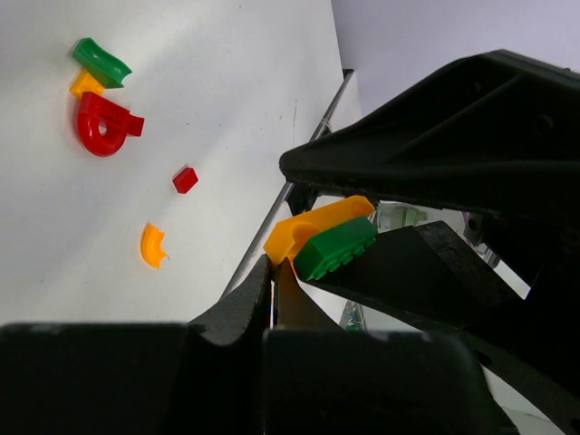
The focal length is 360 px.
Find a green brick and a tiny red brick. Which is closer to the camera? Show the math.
Green brick: at (333, 248), depth ≈ 12.4 cm
Tiny red brick: at (186, 178), depth ≈ 35.4 cm
Comparison: 12.4 < 35.4
Closer: green brick
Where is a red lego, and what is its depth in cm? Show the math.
Position in the image: (97, 111)
Edge pixels: (92, 152), (116, 104)
Span in the image = √((116 − 92)² + (152 − 104)²) = 54 px
Actual span ≈ 4.0 cm
Depth = focal length × actual span / span in the image = 360 × 4.0 / 54 = 26.7 cm
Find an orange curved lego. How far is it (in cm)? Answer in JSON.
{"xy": [151, 239], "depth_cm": 32.6}
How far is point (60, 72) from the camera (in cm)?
24.1
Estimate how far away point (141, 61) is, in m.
0.298
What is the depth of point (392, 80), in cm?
75.1
